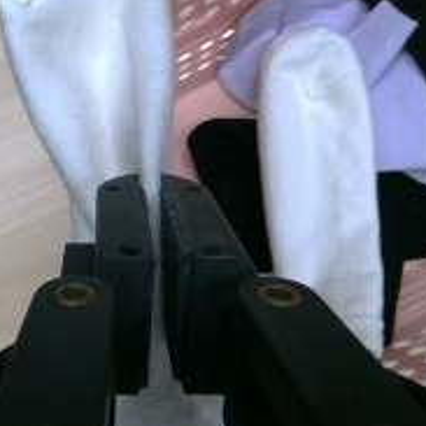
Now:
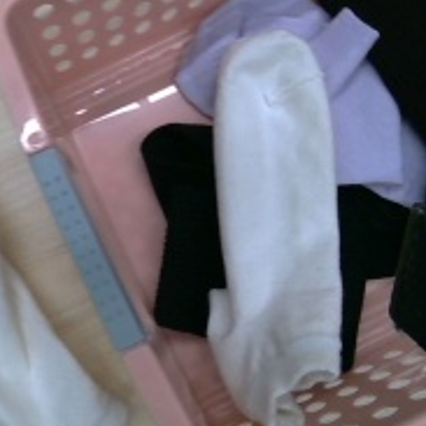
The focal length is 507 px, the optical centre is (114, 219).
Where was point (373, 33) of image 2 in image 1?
[411, 24]
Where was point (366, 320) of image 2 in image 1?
[404, 298]
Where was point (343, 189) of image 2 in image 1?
[382, 176]
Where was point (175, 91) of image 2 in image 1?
[218, 86]
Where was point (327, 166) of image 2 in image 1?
[366, 157]
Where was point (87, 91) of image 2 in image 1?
hidden
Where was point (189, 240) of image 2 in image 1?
[236, 229]
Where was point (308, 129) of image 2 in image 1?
[348, 122]
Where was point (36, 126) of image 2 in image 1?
hidden
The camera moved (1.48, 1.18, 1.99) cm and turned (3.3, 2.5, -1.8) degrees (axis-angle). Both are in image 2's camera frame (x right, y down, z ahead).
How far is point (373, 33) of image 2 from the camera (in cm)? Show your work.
In image 1: (411, 24)
Lens distortion: small
With the camera's turn undone = (411, 24) rotated by (-3.3, -2.5, 1.8) degrees = (382, 70)
Shift in y = 70 − 33 = 37 px
Pixels from centre = 70 − 219 = -149 px
Depth = (focal length × move down − pixels from centre × move ahead) ÷ shift = (507 × 1.18 − (-149) × 1.99) ÷ 37 = (598.26 − (-296.51)) ÷ 37 = 894.77 ÷ 37 = 24.2 cm
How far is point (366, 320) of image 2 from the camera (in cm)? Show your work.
In image 1: (404, 298)
Lens distortion: small
With the camera's turn undone = (404, 298) rotated by (-3.3, -2.5, 1.8) degrees = (375, 335)
Shift in y = 335 − 320 = 15 px
Pixels from centre = 335 − 219 = 116 px
Depth = (focal length × move down − pixels from centre × move ahead) ÷ shift = (507 × 1.18 − 116 × 1.99) ÷ 15 = (598.26 − 230.84) ÷ 15 = 367.42 ÷ 15 = 24.5 cm
